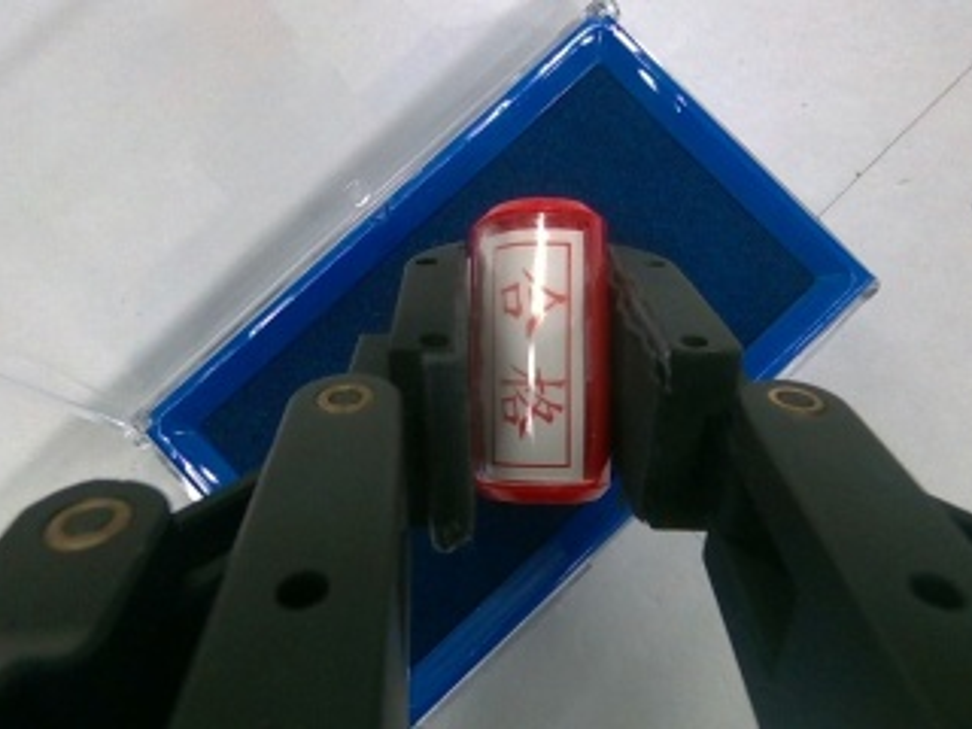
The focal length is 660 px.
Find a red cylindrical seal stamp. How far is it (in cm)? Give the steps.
Location: (536, 250)
Edge pixels: (539, 198), (539, 502)
Apparent size = 502 - 198 = 304 px
Actual size ~ 4.8 cm
Depth = focal length * actual size / apparent size = 660 * 4.8 / 304 = 10.4 cm
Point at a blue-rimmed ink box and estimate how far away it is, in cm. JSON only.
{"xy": [599, 135], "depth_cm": 14.1}
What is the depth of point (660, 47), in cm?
15.8
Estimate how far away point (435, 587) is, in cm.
13.3
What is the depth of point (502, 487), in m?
0.103
